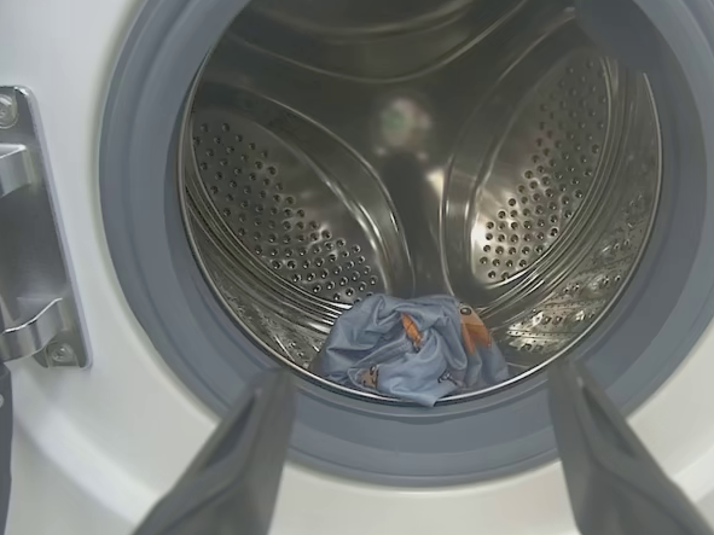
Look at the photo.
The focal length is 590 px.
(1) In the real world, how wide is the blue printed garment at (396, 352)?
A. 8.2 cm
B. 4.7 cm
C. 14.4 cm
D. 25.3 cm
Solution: A. 8.2 cm
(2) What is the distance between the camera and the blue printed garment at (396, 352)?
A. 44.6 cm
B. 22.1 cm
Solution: A. 44.6 cm
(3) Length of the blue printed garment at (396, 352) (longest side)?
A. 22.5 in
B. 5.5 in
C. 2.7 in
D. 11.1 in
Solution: B. 5.5 in
